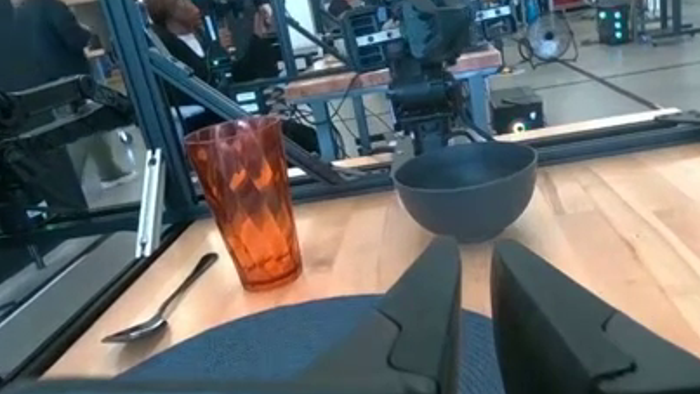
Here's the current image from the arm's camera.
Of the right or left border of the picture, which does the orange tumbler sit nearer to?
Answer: left
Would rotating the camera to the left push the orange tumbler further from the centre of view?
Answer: no
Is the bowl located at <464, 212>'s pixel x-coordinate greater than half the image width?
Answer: yes
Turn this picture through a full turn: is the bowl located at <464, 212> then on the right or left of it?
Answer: right
